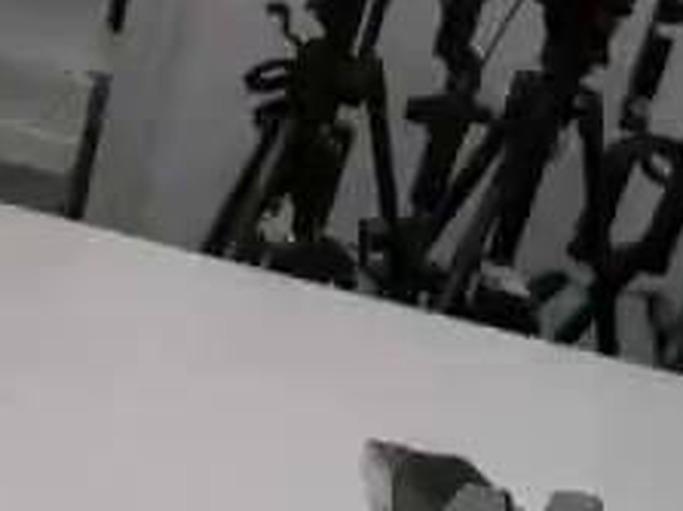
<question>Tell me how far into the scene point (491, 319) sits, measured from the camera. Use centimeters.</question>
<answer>Approximately 132.7 centimeters.</answer>
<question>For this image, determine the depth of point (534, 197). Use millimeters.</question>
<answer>Approximately 1321 millimeters.</answer>
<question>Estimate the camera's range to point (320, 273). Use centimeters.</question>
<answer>Approximately 117.1 centimeters.</answer>
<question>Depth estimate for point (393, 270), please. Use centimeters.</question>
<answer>Approximately 124.2 centimeters.</answer>
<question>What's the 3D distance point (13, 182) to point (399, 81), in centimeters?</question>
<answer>Approximately 59.1 centimeters.</answer>
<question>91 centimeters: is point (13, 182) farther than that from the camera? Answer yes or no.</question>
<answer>Yes.</answer>
